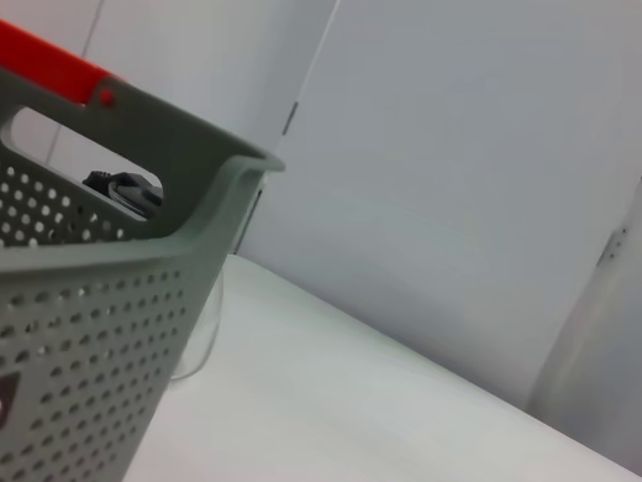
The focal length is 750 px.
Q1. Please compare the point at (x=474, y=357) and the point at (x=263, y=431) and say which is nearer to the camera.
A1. point at (x=263, y=431)

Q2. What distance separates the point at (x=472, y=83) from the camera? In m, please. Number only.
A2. 0.886

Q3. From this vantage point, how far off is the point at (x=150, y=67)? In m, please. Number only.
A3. 0.660

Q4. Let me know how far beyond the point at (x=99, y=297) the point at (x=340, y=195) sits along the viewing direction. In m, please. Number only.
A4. 0.681

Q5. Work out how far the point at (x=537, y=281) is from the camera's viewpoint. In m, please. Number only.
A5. 0.877

